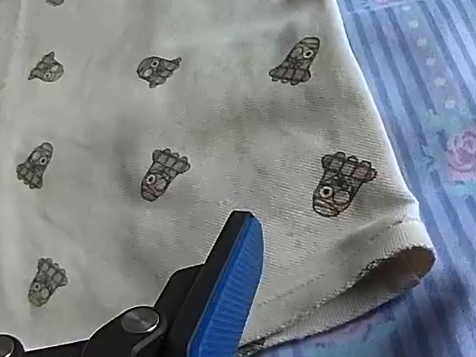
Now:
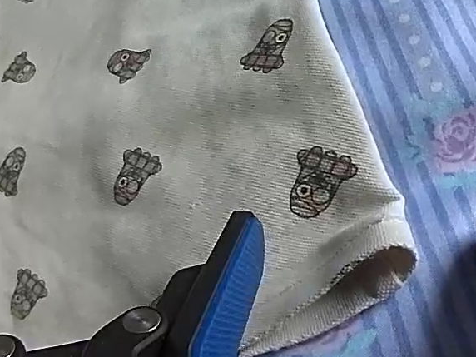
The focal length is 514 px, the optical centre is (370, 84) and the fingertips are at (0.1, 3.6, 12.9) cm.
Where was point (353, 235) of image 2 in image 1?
[373, 234]
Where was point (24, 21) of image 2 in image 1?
[52, 22]
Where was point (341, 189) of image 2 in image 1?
[361, 191]
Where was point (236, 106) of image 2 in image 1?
[264, 114]
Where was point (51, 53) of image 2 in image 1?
[80, 55]
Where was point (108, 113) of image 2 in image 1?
[139, 115]
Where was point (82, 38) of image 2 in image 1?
[112, 43]
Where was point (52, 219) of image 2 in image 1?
[78, 212]
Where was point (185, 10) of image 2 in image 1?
[215, 23]
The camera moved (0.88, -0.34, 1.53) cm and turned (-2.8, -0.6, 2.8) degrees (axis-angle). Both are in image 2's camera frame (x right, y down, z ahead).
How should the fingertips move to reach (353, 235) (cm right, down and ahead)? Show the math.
Same point in image 1: (373, 234)
Lens distortion: small
With the camera's turn undone = (373, 234) rotated by (2.8, 0.6, -2.8) degrees = (385, 207)
Shift in x = 385 - 353 = 32 px
Pixels from centre = 385 - 370 = 15 px
Depth = (focal length · move right - pixels from centre · move ahead) / shift = (514 · 0.88 - 15 · 1.53) / 32 = (452.32 - 22.95) / 32 = 429.37 / 32 = 13.4 cm
Right of the camera ≈ -0.5 cm
Down from the camera ≈ 4.1 cm
From the fingertips = (right, down, depth) - fingertips = (-0.5, 4.1, 13.4) - (0.1, 3.6, 12.9) = (-0.6, 0.5, 0.5) cm
Between the fingers? yes
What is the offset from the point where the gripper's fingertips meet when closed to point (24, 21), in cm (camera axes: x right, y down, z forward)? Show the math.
Same point in image 1: (52, 22)
Lens distortion: too large to triangulate
Depth by eye ≈ 21.6 cm
Right of the camera ≈ -17.5 cm
Down from the camera ≈ -3.2 cm
From the fingertips = (right, down, depth) - fingertips = (-17.5, -3.2, 21.6) - (0.1, 3.6, 12.9) = (-17.6, -6.8, 8.7) cm
Between the fingers? no
